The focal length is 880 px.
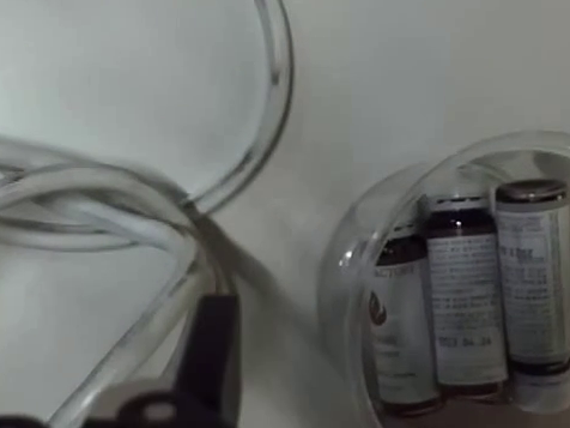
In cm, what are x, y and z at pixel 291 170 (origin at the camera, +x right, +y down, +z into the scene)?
(0.2, -1.5, 31.5)

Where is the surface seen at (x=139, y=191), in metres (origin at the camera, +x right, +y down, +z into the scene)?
(-0.044, -0.007, 0.270)

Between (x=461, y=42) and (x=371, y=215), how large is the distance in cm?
7.3

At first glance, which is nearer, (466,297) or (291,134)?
(466,297)

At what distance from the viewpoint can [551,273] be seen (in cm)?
28.8

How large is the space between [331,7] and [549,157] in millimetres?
103

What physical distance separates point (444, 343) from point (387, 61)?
0.104m

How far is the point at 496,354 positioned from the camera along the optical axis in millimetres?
294

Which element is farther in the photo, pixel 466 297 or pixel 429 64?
pixel 429 64

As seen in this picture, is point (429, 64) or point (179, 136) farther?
point (429, 64)

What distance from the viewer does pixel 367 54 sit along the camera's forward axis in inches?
12.51

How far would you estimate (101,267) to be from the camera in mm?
301

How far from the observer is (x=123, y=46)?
0.297 metres

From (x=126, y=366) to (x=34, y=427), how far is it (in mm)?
107

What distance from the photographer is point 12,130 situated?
291mm

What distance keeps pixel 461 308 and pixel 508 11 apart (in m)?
0.117

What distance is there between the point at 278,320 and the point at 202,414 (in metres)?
0.204

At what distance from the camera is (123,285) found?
0.304 m

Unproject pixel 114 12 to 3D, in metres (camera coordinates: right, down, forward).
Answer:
(-0.056, -0.067, 0.295)

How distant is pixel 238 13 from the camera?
304mm

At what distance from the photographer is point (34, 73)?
29.1 cm
